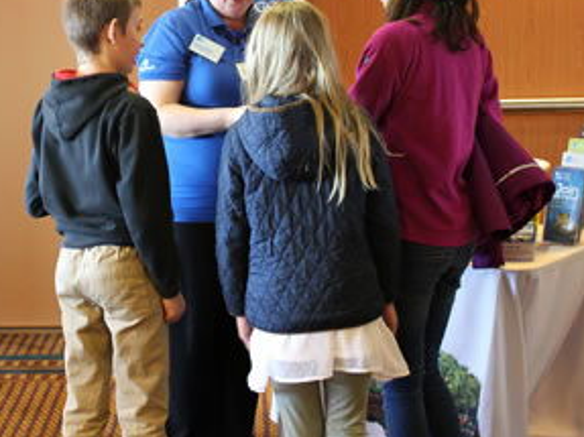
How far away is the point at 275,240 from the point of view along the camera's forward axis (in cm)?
220

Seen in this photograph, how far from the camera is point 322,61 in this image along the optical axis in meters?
2.16

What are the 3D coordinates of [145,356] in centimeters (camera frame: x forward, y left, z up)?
(239, 34, -33)

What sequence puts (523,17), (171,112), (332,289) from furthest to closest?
(523,17), (171,112), (332,289)

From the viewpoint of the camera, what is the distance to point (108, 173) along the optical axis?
229 cm

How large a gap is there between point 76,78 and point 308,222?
0.63 metres

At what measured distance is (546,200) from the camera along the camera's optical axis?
255 centimetres

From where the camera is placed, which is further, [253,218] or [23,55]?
[23,55]

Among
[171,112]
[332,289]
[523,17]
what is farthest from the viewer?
[523,17]

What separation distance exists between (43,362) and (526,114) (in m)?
2.17

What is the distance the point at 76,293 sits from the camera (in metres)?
2.37

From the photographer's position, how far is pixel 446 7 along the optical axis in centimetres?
236

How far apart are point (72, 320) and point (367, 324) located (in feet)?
2.32

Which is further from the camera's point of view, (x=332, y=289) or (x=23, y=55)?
(x=23, y=55)

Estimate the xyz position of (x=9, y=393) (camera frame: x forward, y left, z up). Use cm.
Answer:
(370, 104, -65)

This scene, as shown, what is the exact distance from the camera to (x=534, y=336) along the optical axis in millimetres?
2884

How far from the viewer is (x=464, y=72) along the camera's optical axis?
2.41 m

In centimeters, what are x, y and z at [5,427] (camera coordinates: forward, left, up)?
(339, 97, -71)

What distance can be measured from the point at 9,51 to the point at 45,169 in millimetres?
2007

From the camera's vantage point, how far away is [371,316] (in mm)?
2232

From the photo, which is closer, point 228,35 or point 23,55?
point 228,35

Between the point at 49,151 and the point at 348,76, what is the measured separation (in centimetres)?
201

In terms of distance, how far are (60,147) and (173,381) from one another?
89cm
